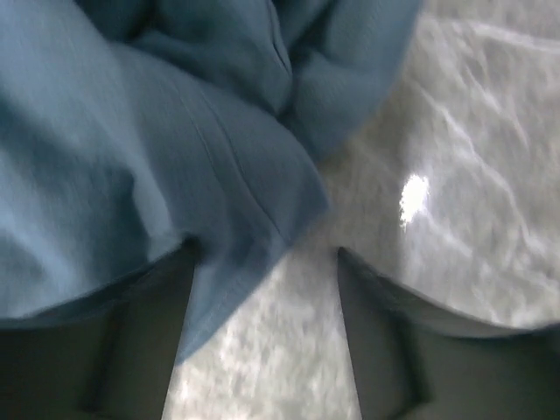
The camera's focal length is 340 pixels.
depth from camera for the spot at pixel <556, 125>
4.9 in.

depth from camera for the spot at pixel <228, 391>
7.4 in.

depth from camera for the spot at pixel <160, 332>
4.3 in.

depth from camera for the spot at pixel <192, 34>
4.7 in.

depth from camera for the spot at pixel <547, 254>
5.4 in.

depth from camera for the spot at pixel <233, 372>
7.2 in.

